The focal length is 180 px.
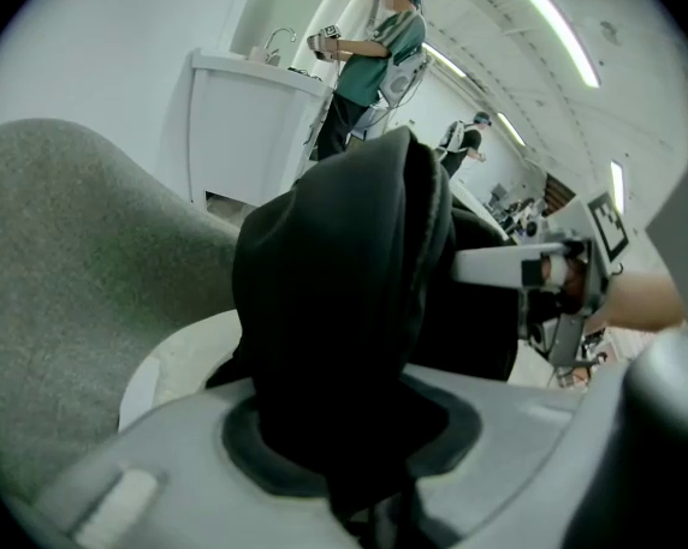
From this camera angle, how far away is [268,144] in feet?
1.970

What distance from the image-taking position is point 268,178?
2.335 feet

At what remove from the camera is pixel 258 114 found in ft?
1.662

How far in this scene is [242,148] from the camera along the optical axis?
1.980ft

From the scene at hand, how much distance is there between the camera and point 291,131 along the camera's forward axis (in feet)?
1.841

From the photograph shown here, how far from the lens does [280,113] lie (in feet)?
1.674

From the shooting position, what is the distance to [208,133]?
1.744 ft

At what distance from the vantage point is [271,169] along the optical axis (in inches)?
26.82
